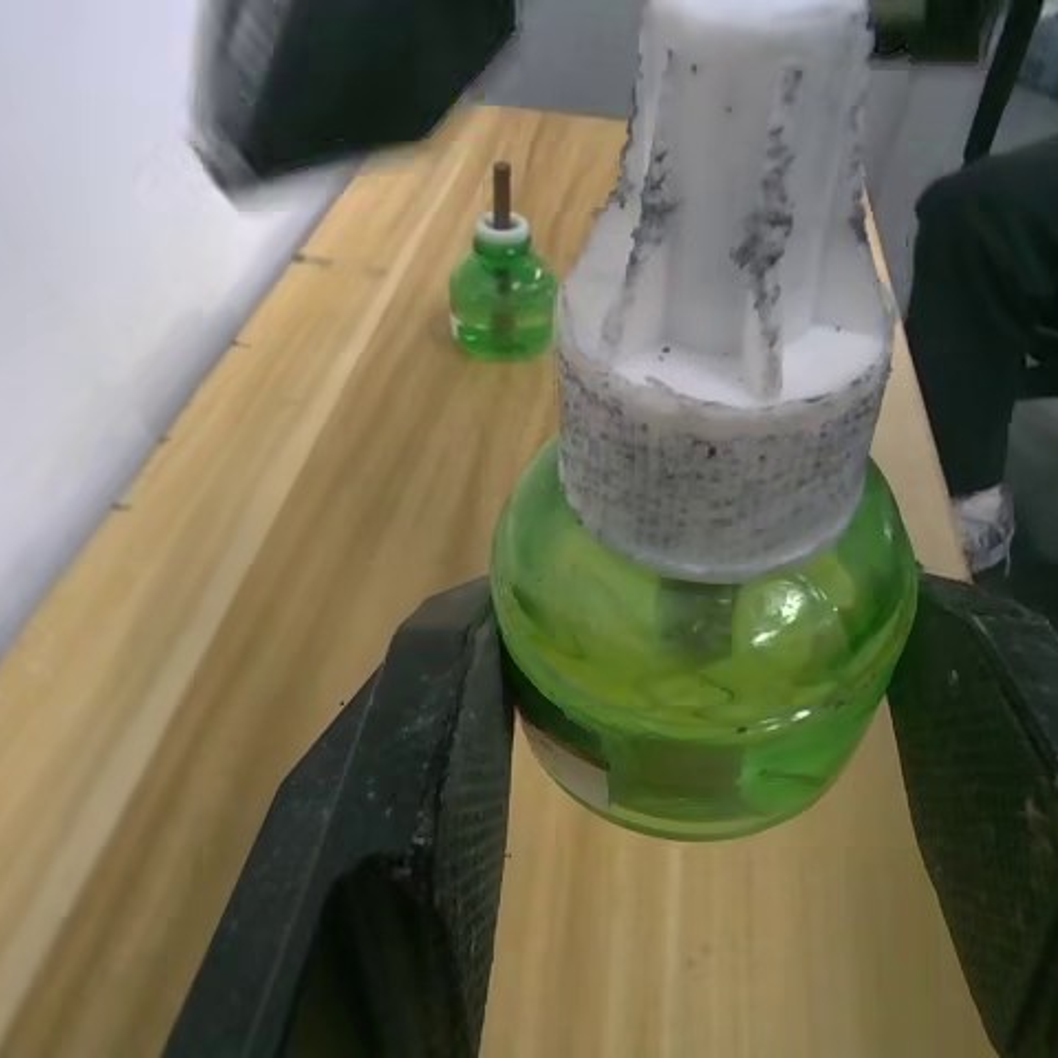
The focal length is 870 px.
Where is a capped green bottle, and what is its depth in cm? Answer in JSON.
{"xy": [691, 664], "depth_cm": 7.1}
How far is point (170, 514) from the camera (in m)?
0.283
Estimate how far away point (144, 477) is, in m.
0.296
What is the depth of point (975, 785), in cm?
7.2
